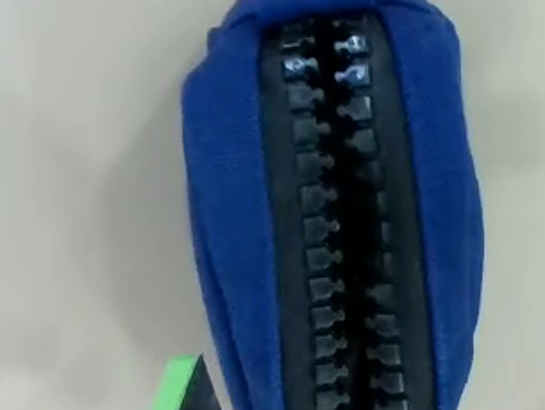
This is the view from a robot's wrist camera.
- the spot at 245,38 range from camera: 15.8 cm
- depth to the spot at 215,158: 15.5 cm
- further back: the spot at 402,385 or the spot at 163,111: the spot at 163,111
- the spot at 318,351 observed depth: 16.2 cm
- the spot at 47,149 observed depth: 24.9 cm
- the spot at 163,111 / the spot at 245,38 distance: 9.0 cm
- the spot at 283,136 z distance from camera: 15.3 cm
